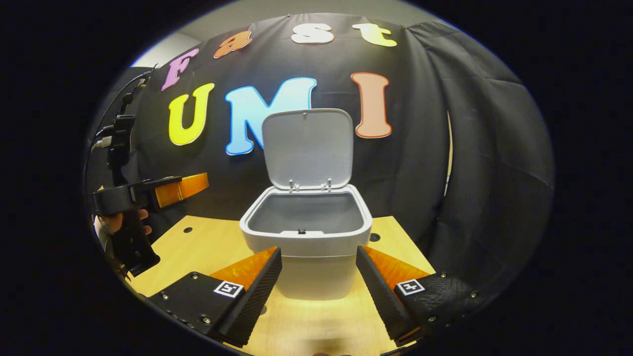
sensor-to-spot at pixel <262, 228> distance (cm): 29
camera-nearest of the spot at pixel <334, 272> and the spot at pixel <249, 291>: spot at pixel <249, 291>
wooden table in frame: yes
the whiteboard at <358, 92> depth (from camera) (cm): whiteboard not visible
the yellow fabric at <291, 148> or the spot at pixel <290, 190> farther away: not in the image
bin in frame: yes
